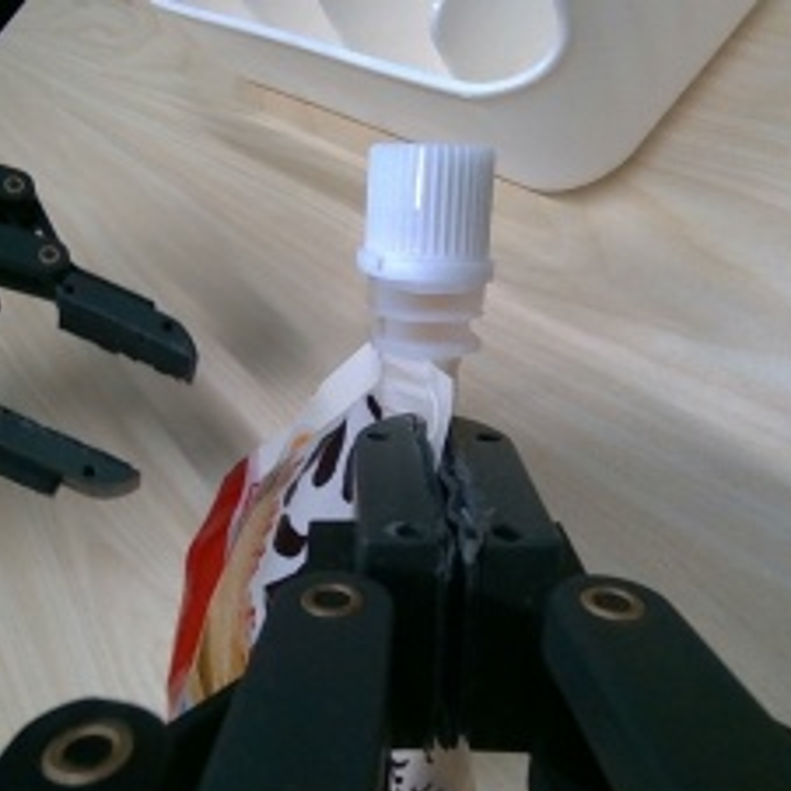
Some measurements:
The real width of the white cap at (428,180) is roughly 1.7cm.
